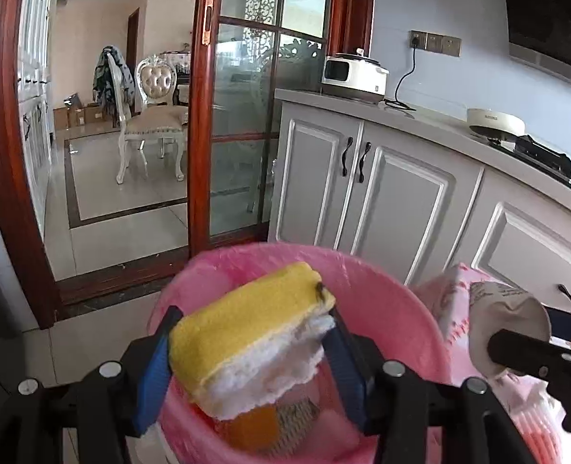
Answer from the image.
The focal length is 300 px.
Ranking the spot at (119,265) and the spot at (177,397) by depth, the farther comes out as the spot at (119,265).
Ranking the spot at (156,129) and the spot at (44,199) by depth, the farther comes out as the spot at (156,129).
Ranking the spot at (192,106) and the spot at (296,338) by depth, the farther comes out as the spot at (192,106).
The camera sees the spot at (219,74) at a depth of 1.038 meters.
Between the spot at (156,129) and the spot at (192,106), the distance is 1.298 meters.
